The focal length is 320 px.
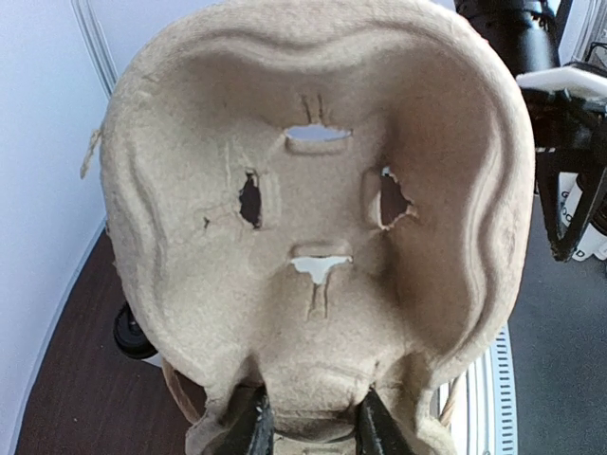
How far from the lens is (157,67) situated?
2.42 inches

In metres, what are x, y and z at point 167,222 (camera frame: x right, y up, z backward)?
(-0.037, 0.004, -0.075)

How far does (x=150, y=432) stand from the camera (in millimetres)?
375

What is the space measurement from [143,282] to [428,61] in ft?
0.290

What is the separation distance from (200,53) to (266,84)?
0.057ft

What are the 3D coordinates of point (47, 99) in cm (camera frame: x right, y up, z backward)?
(-52.6, 27.5, -44.5)

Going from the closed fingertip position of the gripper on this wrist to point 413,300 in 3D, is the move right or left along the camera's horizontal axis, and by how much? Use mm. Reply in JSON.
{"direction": "right", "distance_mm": 30}

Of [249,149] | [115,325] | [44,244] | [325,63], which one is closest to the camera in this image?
[325,63]

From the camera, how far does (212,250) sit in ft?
0.305

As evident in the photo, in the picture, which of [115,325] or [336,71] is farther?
[115,325]

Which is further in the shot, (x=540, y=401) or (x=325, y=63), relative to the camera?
(x=540, y=401)

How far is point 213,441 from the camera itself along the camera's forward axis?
0.273 ft

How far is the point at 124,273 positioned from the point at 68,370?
0.570m

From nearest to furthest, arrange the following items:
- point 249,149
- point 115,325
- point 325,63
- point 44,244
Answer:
point 325,63 → point 249,149 → point 115,325 → point 44,244

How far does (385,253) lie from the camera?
0.107 metres

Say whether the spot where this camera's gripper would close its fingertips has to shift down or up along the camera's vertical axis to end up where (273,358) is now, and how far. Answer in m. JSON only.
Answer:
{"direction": "up", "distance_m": 0.019}

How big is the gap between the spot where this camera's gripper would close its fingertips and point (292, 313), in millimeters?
30

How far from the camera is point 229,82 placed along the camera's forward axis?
70 mm

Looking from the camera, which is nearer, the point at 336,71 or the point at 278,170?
the point at 336,71

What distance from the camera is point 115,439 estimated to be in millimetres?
363

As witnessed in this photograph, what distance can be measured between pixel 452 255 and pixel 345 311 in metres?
0.038

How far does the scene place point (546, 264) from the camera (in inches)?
20.23

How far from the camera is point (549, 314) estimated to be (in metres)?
0.453

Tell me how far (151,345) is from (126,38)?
2.095ft

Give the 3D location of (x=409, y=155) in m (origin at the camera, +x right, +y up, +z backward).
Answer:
(0.028, 0.024, -0.088)

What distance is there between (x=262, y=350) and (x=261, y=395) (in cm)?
1.4

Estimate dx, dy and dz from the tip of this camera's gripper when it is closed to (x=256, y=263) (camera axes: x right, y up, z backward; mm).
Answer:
(-20, 44, -16)
